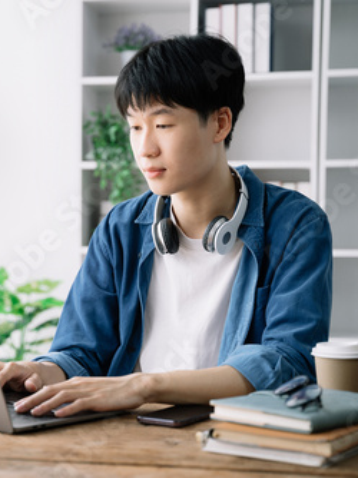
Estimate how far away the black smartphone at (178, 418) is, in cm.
126.7
